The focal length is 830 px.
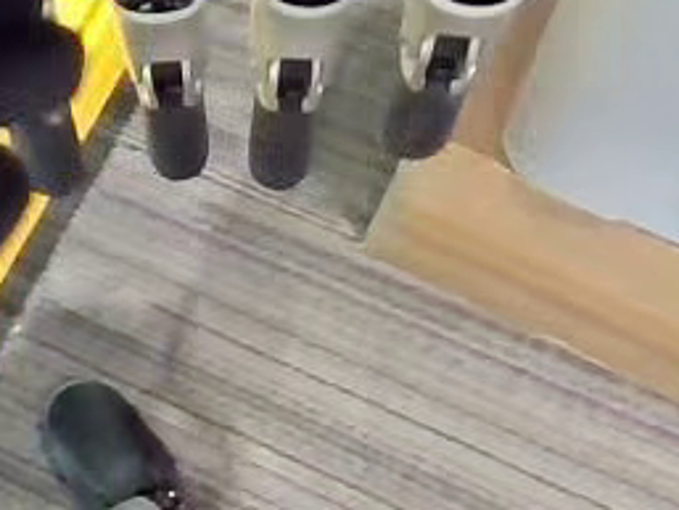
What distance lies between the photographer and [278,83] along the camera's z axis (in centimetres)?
18.8

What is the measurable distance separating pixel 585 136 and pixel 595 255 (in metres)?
0.119

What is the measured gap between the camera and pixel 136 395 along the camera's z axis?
63.4cm

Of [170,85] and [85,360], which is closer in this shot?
[170,85]

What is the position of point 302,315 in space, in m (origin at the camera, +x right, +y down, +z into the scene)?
(-0.030, 0.050, 0.682)

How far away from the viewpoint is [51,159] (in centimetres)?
16.9

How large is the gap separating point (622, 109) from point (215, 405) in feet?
1.172

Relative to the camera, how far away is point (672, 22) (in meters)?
0.397

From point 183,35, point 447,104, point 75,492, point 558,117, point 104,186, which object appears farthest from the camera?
point 104,186

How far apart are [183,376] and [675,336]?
1.140 ft

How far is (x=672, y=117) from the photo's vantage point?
44.7 centimetres

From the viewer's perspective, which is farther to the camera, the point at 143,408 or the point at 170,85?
the point at 143,408

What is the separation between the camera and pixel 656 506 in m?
0.694

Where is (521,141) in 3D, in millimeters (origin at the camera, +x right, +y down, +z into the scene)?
(103, -66, 517)

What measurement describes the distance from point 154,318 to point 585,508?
0.357m

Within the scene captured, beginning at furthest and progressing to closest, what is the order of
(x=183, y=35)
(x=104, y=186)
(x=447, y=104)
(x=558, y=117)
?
(x=104, y=186) → (x=558, y=117) → (x=447, y=104) → (x=183, y=35)

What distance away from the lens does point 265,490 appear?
25.00 inches

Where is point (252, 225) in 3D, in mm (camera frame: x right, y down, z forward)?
(-73, -24, 696)

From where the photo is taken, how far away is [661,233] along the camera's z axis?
1.743 feet

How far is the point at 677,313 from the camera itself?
0.599 m

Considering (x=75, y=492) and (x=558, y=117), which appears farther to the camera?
(x=75, y=492)

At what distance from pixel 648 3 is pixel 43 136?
0.312 metres

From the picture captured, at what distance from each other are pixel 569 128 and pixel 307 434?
1.003 feet
